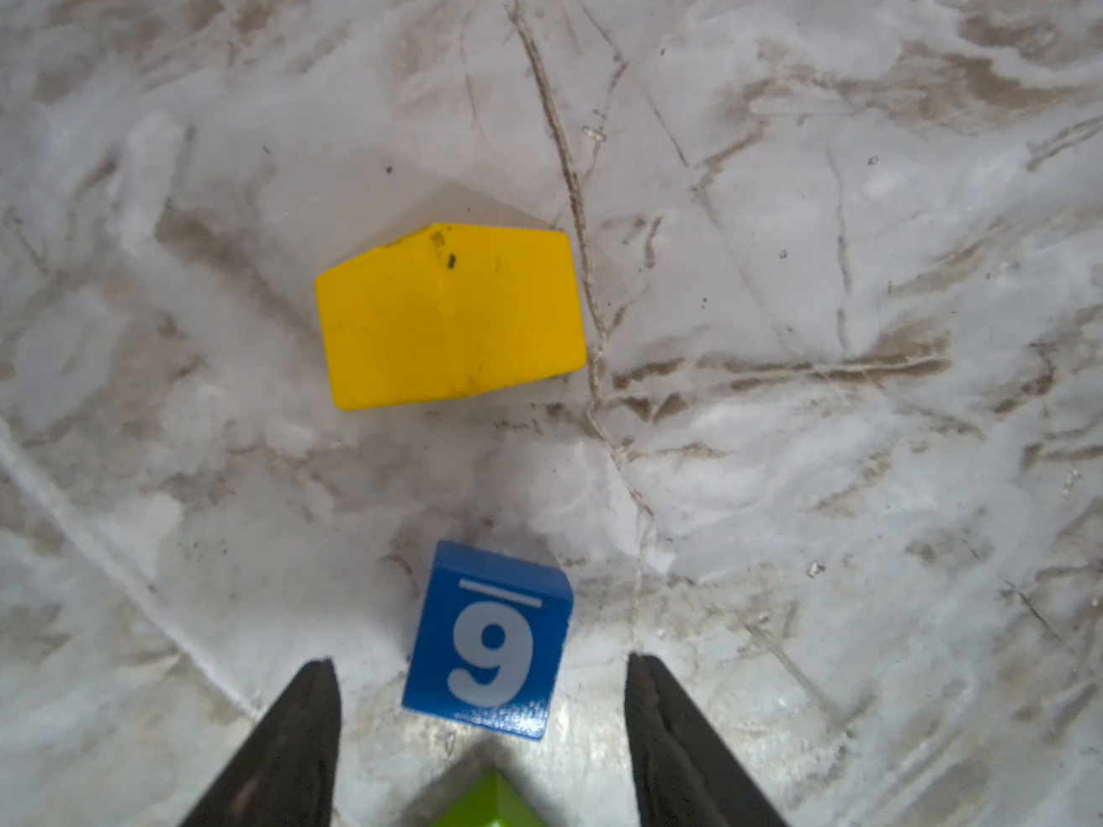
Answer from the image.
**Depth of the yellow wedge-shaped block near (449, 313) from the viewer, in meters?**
Its depth is about 0.101 m.

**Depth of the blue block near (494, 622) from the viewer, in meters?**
Its depth is about 0.116 m.

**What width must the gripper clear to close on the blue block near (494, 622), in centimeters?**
Around 2.9 cm across.

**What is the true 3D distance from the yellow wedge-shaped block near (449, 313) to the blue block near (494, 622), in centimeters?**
About 6.0 cm apart.

